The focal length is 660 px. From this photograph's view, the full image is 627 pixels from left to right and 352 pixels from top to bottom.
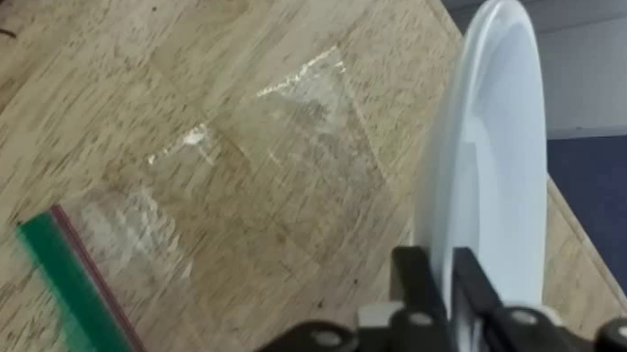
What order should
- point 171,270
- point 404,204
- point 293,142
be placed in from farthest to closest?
1. point 404,204
2. point 293,142
3. point 171,270

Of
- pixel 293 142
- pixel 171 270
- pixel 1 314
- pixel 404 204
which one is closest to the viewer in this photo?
pixel 1 314

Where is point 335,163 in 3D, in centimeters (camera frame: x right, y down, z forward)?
(1.1, -0.6, 32.7)

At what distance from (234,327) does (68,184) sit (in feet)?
0.318

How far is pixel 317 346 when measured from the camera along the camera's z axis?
0.376ft

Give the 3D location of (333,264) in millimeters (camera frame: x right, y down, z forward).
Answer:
(10, 45, 327)

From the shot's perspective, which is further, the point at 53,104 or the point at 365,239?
the point at 365,239

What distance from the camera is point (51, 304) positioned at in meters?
0.241

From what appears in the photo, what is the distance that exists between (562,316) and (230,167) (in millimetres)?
295

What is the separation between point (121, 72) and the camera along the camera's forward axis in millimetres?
256

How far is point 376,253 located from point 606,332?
0.741ft

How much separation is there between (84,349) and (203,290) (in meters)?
0.054

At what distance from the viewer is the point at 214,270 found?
0.935ft

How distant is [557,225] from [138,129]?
1.015 feet

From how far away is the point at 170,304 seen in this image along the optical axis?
0.891 feet

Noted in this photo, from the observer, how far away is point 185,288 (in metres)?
0.276

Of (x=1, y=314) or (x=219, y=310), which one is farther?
(x=219, y=310)

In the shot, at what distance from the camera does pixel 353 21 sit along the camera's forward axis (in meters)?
0.333

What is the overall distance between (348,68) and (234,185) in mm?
88

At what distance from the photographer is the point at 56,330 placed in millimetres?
242

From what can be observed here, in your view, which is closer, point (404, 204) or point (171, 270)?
point (171, 270)

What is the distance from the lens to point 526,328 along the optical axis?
0.123 meters

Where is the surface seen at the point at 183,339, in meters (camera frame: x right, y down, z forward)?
(-0.055, 0.070, 0.275)
